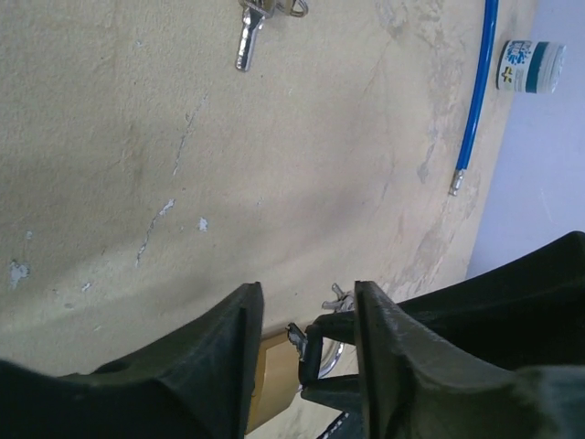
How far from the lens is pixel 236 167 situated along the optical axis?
19.0 cm

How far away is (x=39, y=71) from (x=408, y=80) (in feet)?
0.839

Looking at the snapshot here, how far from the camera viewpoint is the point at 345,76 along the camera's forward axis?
238mm

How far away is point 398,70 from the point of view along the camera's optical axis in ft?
0.948

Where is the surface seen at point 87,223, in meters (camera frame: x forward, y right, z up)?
(0.143, -0.071, -0.001)

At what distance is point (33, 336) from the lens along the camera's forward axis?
0.458ft

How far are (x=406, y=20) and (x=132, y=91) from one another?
0.216 meters

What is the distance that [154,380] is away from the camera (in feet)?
0.207

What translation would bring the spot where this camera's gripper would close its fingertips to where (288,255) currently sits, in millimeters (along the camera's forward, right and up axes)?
(95, -9, 4)

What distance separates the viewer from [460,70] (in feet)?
1.294

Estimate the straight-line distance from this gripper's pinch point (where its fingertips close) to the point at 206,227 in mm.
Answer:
64

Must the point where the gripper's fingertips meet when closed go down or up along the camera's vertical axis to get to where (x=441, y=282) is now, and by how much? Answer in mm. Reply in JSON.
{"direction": "down", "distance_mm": 69}

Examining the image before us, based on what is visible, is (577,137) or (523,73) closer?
(523,73)

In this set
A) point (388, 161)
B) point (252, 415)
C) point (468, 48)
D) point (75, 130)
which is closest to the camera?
point (75, 130)

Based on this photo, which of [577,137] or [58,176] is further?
[577,137]

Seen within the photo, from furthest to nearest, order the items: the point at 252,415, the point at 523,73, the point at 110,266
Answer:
the point at 523,73 > the point at 252,415 > the point at 110,266

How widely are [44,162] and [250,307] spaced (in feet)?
0.255

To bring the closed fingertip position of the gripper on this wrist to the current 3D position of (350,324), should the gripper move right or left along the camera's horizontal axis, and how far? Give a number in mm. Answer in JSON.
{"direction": "right", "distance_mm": 20}

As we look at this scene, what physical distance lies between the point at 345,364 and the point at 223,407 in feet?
0.887

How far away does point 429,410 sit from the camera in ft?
0.175

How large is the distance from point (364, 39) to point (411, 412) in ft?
0.755

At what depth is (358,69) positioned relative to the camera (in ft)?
0.812

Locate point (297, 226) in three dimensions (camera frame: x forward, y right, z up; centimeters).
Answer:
(24.2, 0.4, -0.4)

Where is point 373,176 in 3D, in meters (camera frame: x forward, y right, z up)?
(0.304, 0.064, 0.033)

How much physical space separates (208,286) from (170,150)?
7.1 cm

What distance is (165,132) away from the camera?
156 mm

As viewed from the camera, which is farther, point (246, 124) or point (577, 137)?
point (577, 137)
